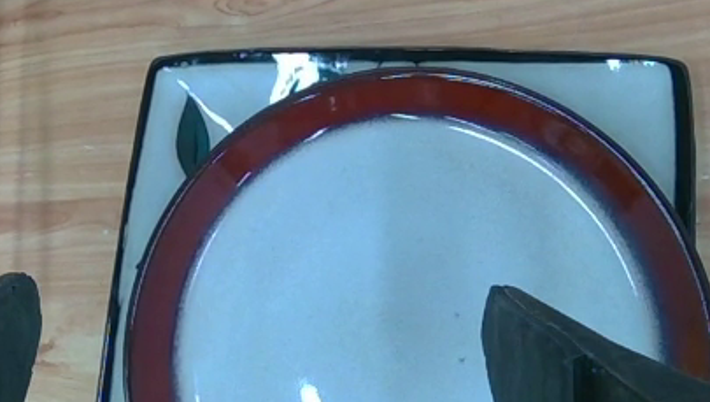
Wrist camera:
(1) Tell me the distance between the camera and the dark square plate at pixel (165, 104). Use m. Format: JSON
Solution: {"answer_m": 0.311}
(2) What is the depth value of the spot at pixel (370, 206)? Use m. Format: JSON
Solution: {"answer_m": 0.283}
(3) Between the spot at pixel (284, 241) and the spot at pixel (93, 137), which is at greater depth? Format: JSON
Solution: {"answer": "spot at pixel (93, 137)"}
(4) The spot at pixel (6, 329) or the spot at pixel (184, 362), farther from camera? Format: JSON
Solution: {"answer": "spot at pixel (184, 362)"}
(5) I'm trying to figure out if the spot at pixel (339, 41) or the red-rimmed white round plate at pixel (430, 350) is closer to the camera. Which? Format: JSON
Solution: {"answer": "red-rimmed white round plate at pixel (430, 350)"}
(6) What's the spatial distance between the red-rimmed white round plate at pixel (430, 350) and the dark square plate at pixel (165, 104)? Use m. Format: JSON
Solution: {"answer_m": 0.147}
